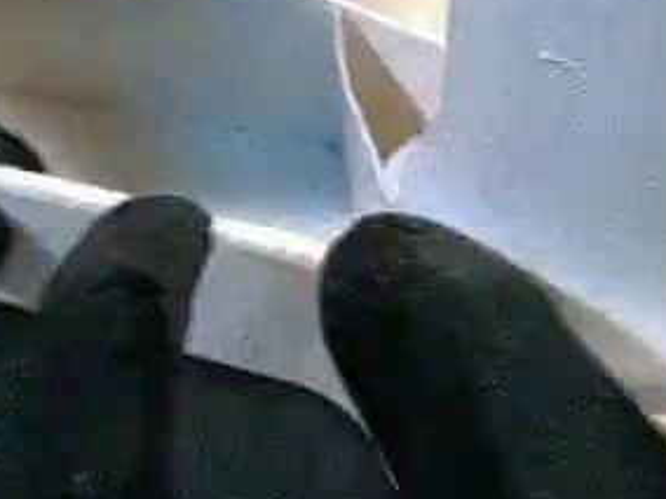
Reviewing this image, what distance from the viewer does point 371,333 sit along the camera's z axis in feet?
0.32

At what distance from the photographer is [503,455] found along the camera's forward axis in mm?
81

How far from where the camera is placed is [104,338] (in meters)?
0.08

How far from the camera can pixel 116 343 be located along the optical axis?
3.27 inches

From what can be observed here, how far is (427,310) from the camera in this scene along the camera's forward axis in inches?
3.66
